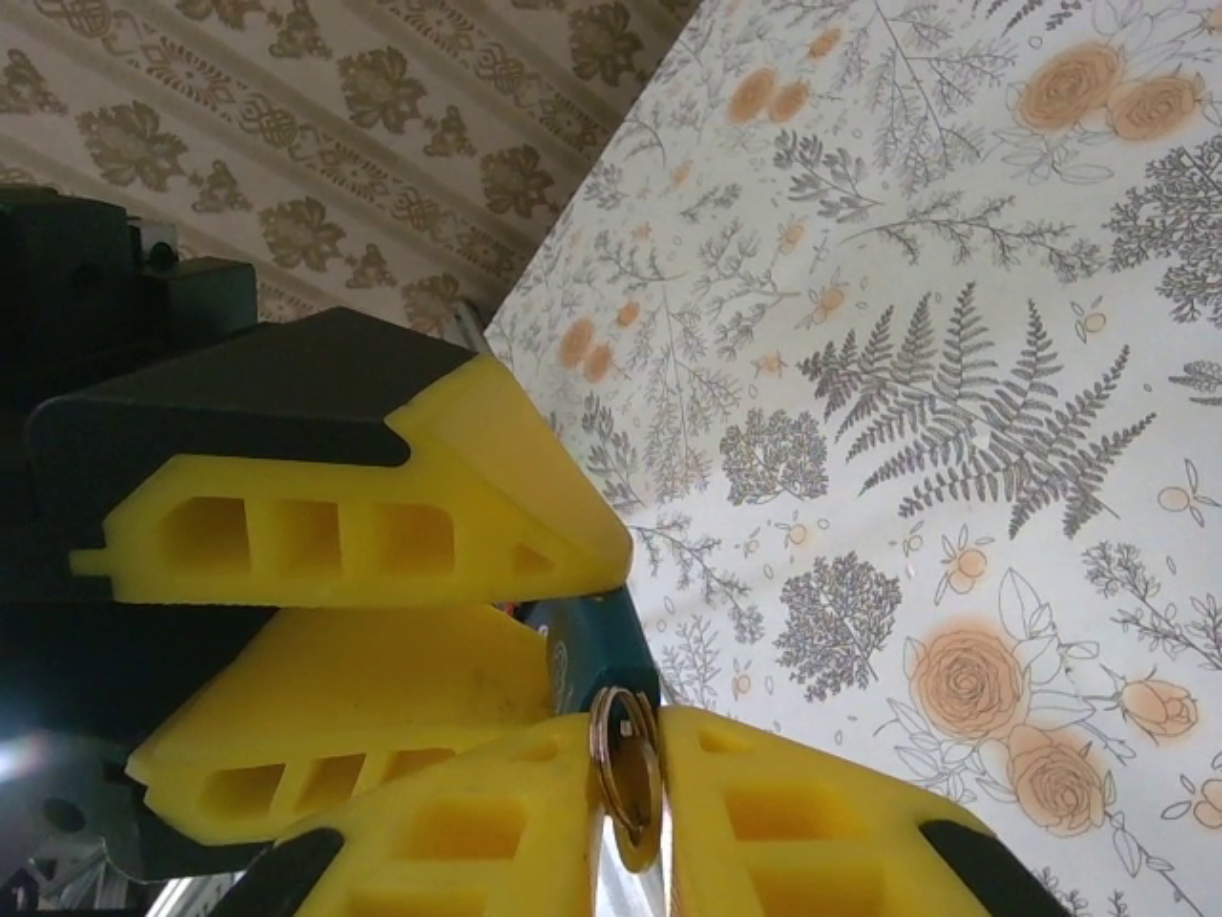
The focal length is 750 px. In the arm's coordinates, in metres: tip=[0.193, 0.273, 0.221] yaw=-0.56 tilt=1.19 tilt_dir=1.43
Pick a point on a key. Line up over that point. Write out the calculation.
Key: at (627, 784)
Spot straight below the gripper: (1142, 840)
Offset right in the picture ≈ 0.005 m (as if seen from straight overhead; perspective puts the point's pixel left of the landing spot)
Offset up in the picture ≈ -0.006 m (as if seen from straight overhead; perspective puts the point's pixel above the landing spot)
Picture right, in the arm's axes = (cos(yaw), sin(yaw)) = (cos(-0.56), sin(-0.56)) = (0.847, -0.531)
Picture up, in the arm's axes = (-sin(yaw), cos(yaw)) = (0.531, 0.847)
Move = offset right × picture right + offset up × picture up = 0.005 × (0.847, -0.531) + (-0.006) × (0.531, 0.847) = (0.001, -0.008) m
Goal = tip + move = (0.193, 0.273) + (0.001, -0.008) = (0.194, 0.265) m
Distance to move = √(0.001² + (-0.008)²) = 0.008 m
Lined up before moving (within 0.02 m)? 0.008 < 0.02, so yes
